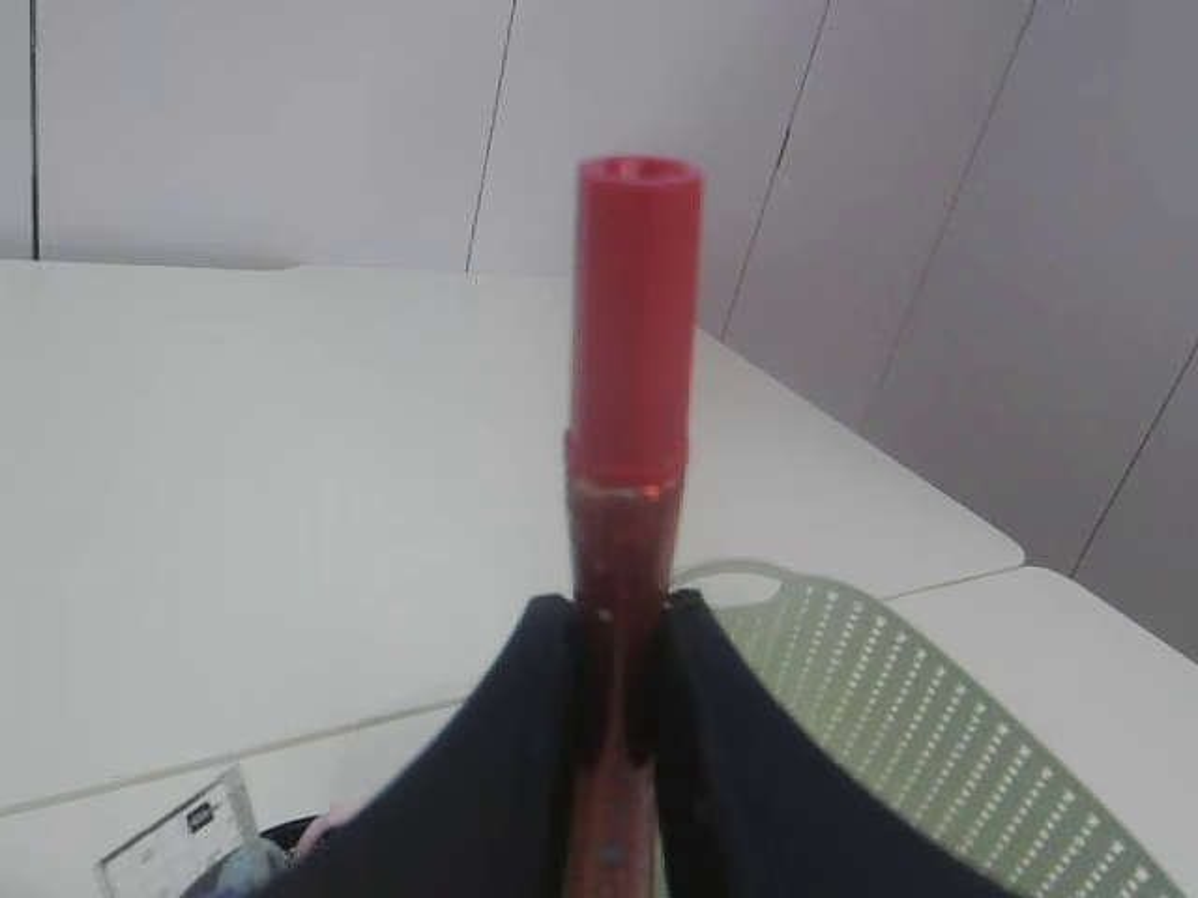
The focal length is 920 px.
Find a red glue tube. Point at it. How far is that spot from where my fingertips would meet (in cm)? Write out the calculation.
Where the fingertips would meet: pixel (617, 660), depth: about 12.0 cm
Red glue tube: pixel (639, 201), depth: about 8.8 cm
Forward = object depth - fingertip depth = 8.8 - 12.0 = -3.2 cm
Right of the fingertips: about 0.1 cm
Down from the fingertips: about -5.2 cm
Distance = sqrt(forward^2 + right^2 + down^2) = sqrt((-3.2)^2 + 0.1^2 + (-5.2)^2) = 6.1 cm
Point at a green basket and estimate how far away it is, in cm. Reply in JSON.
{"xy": [871, 691], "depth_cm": 42.5}
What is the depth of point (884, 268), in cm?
133.6
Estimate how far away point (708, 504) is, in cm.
66.3
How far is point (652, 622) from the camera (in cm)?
10.8
